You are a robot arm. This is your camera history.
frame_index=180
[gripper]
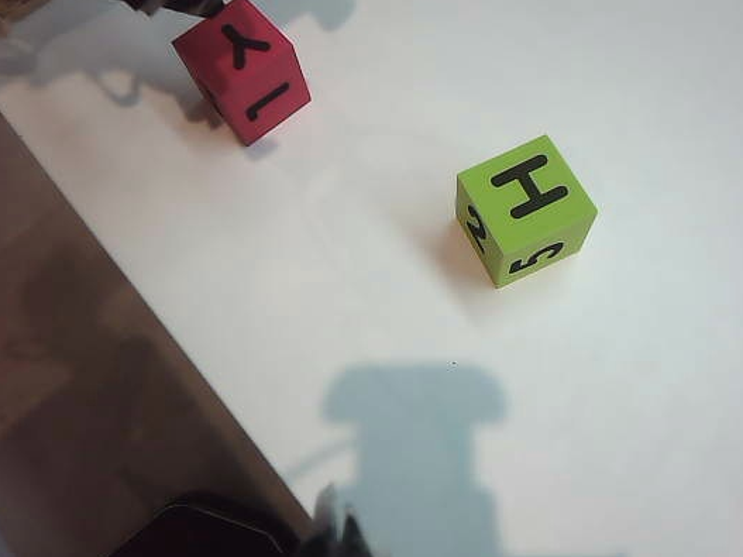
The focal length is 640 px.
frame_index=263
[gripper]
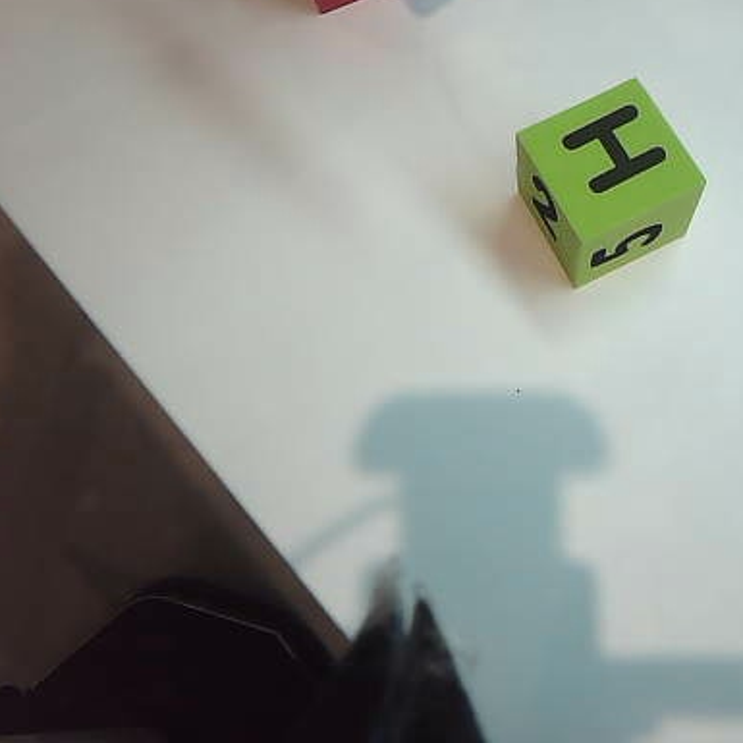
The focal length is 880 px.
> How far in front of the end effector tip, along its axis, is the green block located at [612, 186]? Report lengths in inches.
8.8in.
